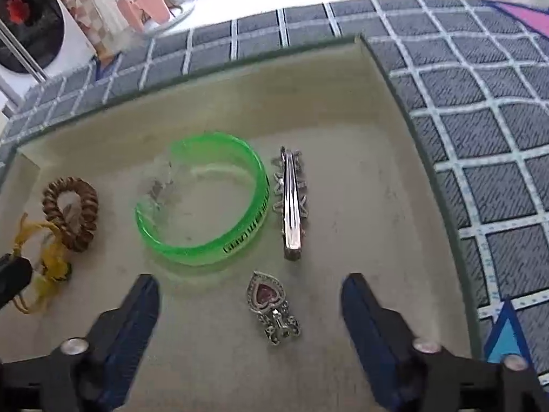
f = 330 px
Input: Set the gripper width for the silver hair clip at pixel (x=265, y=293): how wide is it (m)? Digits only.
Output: 0.015
